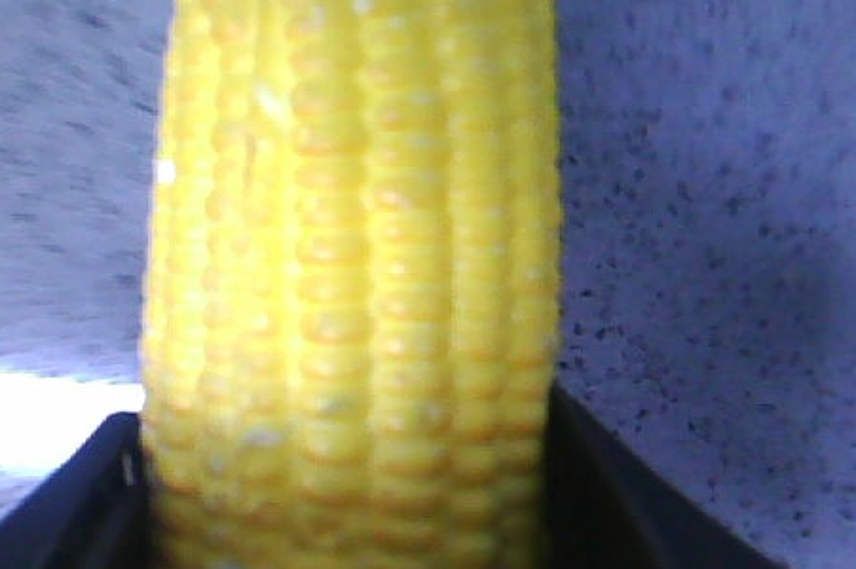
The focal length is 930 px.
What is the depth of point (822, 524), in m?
0.205
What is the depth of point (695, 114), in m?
0.202
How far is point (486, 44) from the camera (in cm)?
9.7
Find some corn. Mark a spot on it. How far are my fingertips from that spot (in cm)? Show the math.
Where the fingertips would meet: pixel (346, 477), depth ≈ 11.7 cm
Corn: pixel (355, 275), depth ≈ 9.3 cm
Ahead = object depth - fingertip depth = 9.3 - 11.7 = -2.4 cm
Right of the fingertips ≈ 0.0 cm
Down from the fingertips ≈ -2.6 cm
Total distance = √(ahead² + right² + down²) = √((-2.4)² + 0.0² + (-2.6)²) = 3.5 cm
